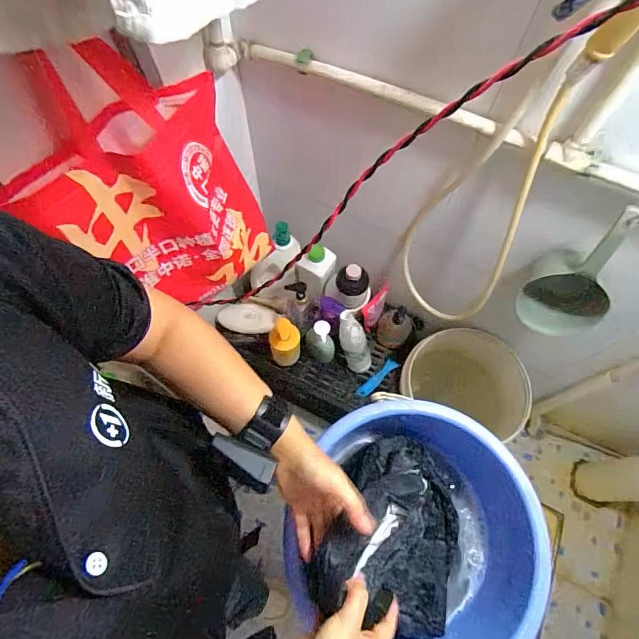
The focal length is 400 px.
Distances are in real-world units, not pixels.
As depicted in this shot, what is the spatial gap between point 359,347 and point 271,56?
624 millimetres

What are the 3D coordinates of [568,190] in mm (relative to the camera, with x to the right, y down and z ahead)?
(434, -226, 694)

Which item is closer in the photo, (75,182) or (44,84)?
(44,84)

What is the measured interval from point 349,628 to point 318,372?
0.756 meters

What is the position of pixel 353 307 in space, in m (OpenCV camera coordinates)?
(0.088, -0.031, 1.019)

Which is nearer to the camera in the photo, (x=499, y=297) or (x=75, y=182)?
(x=75, y=182)

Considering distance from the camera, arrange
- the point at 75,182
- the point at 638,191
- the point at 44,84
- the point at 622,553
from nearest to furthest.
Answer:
the point at 44,84 < the point at 75,182 < the point at 638,191 < the point at 622,553

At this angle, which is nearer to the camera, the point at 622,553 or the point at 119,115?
the point at 119,115

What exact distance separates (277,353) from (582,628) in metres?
1.150

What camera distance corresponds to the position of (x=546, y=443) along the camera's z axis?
1.312 metres

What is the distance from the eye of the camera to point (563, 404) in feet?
3.688

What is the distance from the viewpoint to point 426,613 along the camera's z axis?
0.527 metres

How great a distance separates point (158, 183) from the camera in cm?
53.0

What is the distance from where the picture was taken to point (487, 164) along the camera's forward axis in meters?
0.661

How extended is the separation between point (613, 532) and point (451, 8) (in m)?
1.433

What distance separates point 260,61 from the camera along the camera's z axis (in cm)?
67.2

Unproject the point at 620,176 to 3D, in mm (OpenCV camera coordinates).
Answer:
(416, -198, 548)

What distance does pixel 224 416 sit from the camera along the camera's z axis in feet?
1.311

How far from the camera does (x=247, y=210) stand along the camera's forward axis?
0.757 metres

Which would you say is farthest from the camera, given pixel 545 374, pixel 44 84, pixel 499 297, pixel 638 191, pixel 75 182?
pixel 545 374

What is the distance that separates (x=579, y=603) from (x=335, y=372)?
3.143ft

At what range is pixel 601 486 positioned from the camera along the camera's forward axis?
113.7 cm

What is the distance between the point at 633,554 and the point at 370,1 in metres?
1.513
